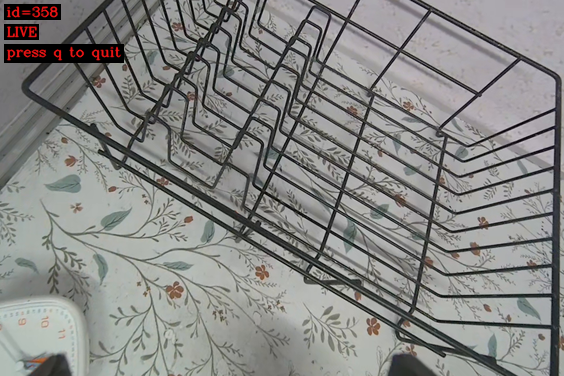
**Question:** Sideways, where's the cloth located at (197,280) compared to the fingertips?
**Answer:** left by 4.1 centimetres

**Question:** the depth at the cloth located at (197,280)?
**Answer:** about 32.7 centimetres

